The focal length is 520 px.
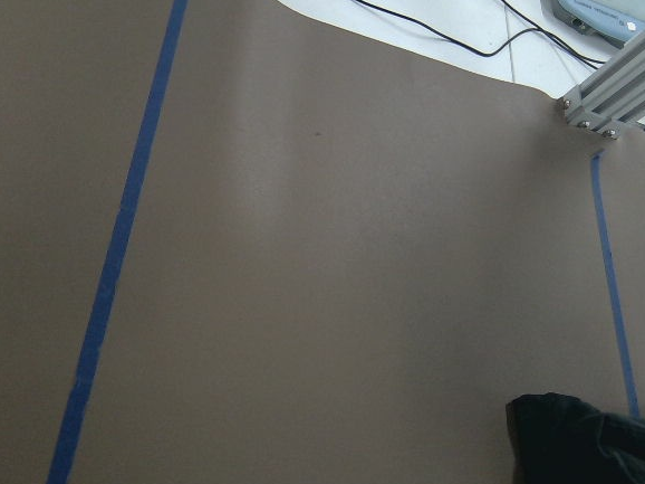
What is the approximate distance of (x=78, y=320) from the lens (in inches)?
11.74

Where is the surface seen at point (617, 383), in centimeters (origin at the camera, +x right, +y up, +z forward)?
(23.5, -11.3, 40.5)

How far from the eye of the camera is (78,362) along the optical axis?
0.952 feet

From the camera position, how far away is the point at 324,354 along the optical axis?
338mm

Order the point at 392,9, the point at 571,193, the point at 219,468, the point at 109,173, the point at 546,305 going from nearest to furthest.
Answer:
the point at 219,468
the point at 109,173
the point at 546,305
the point at 571,193
the point at 392,9

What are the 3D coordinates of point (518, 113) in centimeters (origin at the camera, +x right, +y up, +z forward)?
(18.6, 12.2, 49.0)

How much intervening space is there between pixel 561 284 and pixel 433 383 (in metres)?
0.15

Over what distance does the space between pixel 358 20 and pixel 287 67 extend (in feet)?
0.82

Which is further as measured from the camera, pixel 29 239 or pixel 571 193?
pixel 571 193

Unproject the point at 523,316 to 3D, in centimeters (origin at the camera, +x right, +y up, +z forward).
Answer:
(15.7, -5.8, 40.1)

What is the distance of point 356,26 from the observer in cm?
61.9

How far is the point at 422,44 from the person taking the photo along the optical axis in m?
0.65

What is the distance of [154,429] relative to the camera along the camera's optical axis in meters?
0.29

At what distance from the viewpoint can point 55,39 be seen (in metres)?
0.36

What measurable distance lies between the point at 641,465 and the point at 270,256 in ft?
0.94

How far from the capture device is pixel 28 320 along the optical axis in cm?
29.0

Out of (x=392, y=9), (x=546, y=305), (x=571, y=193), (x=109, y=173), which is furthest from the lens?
(x=392, y=9)

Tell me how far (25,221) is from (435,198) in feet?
0.95

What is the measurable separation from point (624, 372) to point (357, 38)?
359 millimetres

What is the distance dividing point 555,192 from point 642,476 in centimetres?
23.9

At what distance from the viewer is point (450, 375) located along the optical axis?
1.182 feet

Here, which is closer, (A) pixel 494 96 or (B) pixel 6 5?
(B) pixel 6 5

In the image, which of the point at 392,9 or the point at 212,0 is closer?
the point at 212,0
